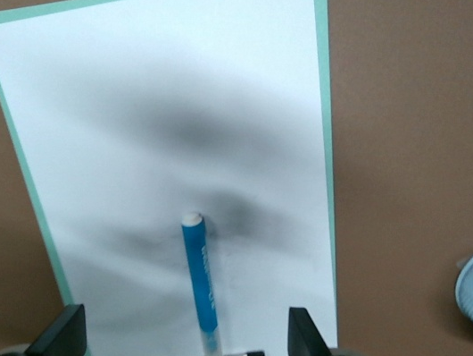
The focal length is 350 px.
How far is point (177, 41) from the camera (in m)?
0.221
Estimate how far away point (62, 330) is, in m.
0.126
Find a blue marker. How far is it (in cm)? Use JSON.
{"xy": [194, 223], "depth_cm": 25.0}
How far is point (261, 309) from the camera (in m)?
0.283
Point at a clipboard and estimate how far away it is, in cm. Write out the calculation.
Location: (158, 103)
Endpoints: (30, 194), (331, 165)
Size in pixels = sqrt((331 - 30)^2 + (194 - 165)^2) = 302 px
True size: about 22.1 cm
Depth = focal length * true size / size in pixels = 350 * 22.1 / 302 = 25.6 cm
